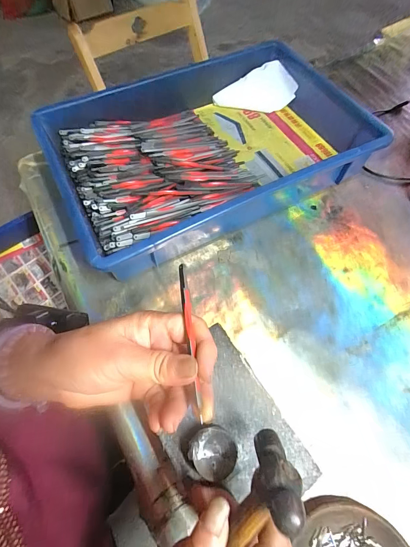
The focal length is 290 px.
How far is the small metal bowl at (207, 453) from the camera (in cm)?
22.7
